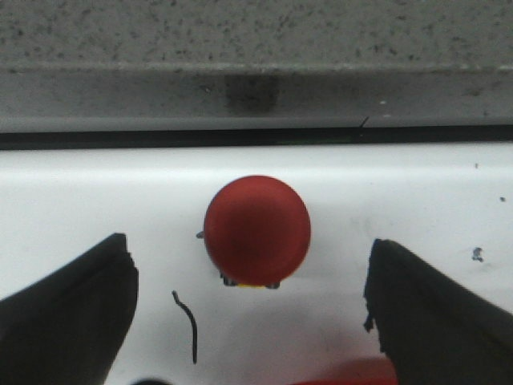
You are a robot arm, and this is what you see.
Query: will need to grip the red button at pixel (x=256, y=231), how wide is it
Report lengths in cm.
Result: Around 3.9 cm across.
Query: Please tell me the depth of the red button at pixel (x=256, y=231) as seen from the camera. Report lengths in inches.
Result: 5.4 in or so.
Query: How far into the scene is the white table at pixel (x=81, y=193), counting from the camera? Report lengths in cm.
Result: It's 21.5 cm away.
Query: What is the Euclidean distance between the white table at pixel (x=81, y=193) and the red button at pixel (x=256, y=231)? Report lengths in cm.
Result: Around 12.3 cm, point to point.
